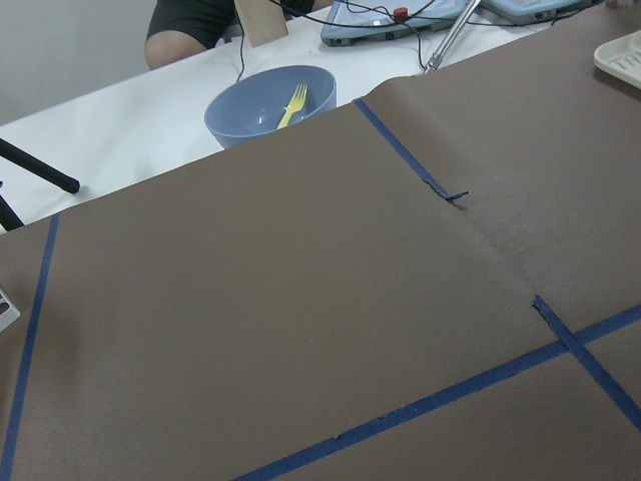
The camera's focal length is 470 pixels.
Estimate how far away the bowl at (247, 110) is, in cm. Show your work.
Actual span ≈ 19.4 cm
Opposite edges: (207, 125), (333, 76)
Span in pixels = √((333 - 207)² + (125 - 76)²) = 135 px
Distance from the camera = focal length × actual span / span in pixels = 470 × 19.4 / 135 = 67.5 cm
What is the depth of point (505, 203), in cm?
40.7
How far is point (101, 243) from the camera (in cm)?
50.6
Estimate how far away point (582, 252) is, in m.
0.353
